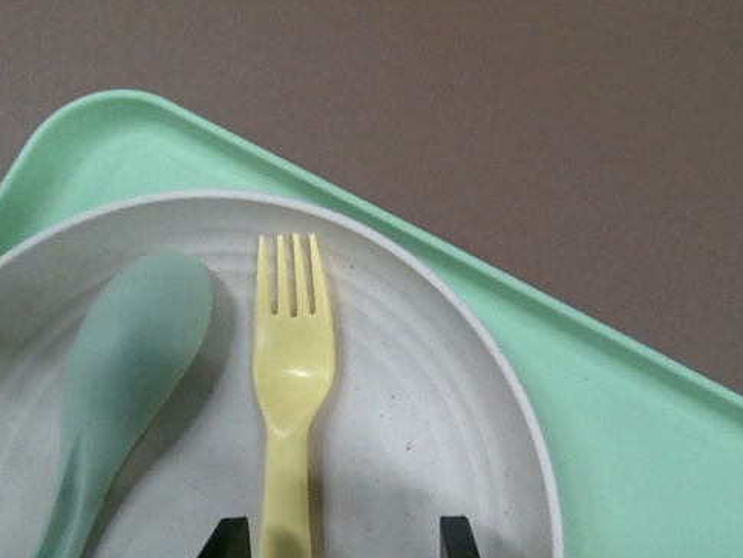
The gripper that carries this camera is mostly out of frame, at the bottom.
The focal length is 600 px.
> Can you tell me the distance from the gripper's fingers to the spoon at pixel column 120, row 407?
a) 0.148 m
b) 0.072 m
b
